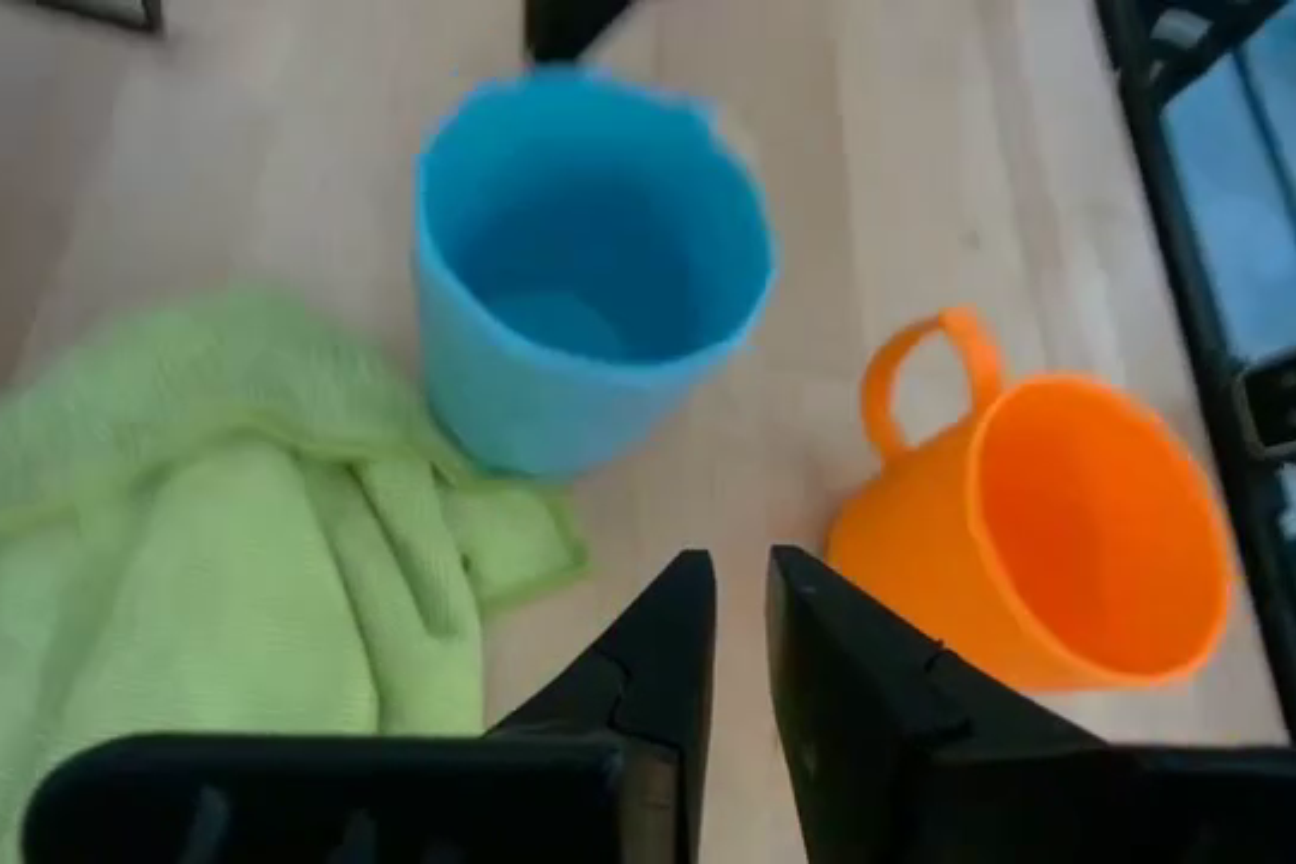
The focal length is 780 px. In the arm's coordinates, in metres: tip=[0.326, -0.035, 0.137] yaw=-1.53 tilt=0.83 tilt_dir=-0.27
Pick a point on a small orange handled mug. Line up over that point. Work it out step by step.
Small orange handled mug: pixel (1030, 531)
Where the gripper would land: (545, 693)
Gap right in the image ~ 0.155 m
Gap up in the image ~ 0.054 m
Image right, in the arm's axes = (cos(yaw), sin(yaw)) = (cos(-1.53), sin(-1.53)) = (0.041, -0.999)
Image up, in the arm's axes = (-sin(yaw), cos(yaw)) = (0.999, 0.041)
Move = gap right * image right + gap up * image up = 0.155 * (0.041, -0.999) + 0.054 * (0.999, 0.041) = (0.060, -0.153) m
Target = tip + move = (0.326, -0.035) + (0.060, -0.153) = (0.386, -0.188) m
Distance to move = sqrt(0.060**2 + (-0.153)**2) = 0.164 m
Already lined up (within 0.02 m)? 0.164 >= 0.02, so no
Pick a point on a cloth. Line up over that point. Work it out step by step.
Cloth: pixel (205, 548)
Where the gripper would land: (545, 693)
Gap right in the image ~ -0.092 m
Gap up in the image ~ 0.028 m
Image right, in the arm's axes = (cos(yaw), sin(yaw)) = (cos(-1.53), sin(-1.53)) = (0.041, -0.999)
Image up, in the arm's axes = (-sin(yaw), cos(yaw)) = (0.999, 0.041)
Move = gap right * image right + gap up * image up = -0.092 * (0.041, -0.999) + 0.028 * (0.999, 0.041) = (0.024, 0.093) m
Target = tip + move = (0.326, -0.035) + (0.024, 0.093) = (0.350, 0.058) m
Distance to move = sqrt(0.024**2 + 0.093**2) = 0.096 m
Already lined up (within 0.02 m)? 0.096 >= 0.02, so no
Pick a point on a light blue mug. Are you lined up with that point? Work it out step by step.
Light blue mug: pixel (594, 238)
Where the gripper would land: (545, 693)
Gap right in the image ~ -0.002 m
Gap up in the image ~ 0.131 m
Image right, in the arm's axes = (cos(yaw), sin(yaw)) = (cos(-1.53), sin(-1.53)) = (0.041, -0.999)
Image up, in the arm's axes = (-sin(yaw), cos(yaw)) = (0.999, 0.041)
Move = gap right * image right + gap up * image up = -0.002 * (0.041, -0.999) + 0.131 * (0.999, 0.041) = (0.131, 0.007) m
Target = tip + move = (0.326, -0.035) + (0.131, 0.007) = (0.457, -0.028) m
Distance to move = sqrt(0.131**2 + 0.007**2) = 0.131 m
Lined up (within 0.02 m)? 0.131 >= 0.02, so no
